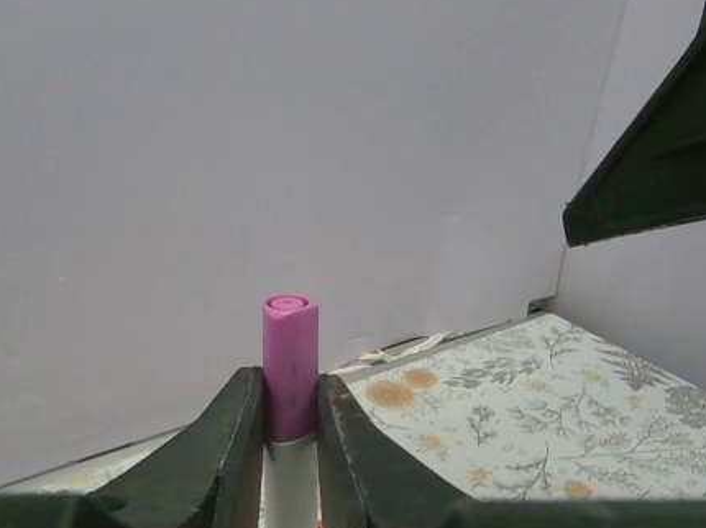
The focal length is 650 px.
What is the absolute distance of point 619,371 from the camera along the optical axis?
0.611 metres

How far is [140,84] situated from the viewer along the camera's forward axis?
404 mm

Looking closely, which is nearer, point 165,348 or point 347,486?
point 347,486

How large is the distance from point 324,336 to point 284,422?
1.472ft

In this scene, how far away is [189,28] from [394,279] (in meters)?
0.301

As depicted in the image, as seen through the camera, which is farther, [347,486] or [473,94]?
[473,94]

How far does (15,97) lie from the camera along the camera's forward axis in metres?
0.361

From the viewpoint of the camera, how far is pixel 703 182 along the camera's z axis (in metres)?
0.215

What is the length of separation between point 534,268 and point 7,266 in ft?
1.762

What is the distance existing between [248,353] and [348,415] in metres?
0.435

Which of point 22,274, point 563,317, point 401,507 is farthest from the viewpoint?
point 563,317

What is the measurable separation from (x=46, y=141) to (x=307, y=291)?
9.84 inches

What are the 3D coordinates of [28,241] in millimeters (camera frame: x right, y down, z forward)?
(-206, -15, 394)

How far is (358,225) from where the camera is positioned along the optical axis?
1.859ft

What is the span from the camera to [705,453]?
50.9 cm

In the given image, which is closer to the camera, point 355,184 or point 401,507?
point 401,507

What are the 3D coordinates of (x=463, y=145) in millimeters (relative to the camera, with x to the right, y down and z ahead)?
(99, -107, 603)

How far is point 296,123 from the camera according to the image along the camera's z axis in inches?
19.26

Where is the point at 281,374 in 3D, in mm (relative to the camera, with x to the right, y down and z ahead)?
(-16, 24, 139)

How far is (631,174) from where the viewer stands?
0.224 metres

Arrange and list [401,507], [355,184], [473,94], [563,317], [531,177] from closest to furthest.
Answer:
[401,507] < [355,184] < [473,94] < [531,177] < [563,317]

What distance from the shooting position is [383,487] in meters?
0.081

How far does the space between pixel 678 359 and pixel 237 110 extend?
489 millimetres
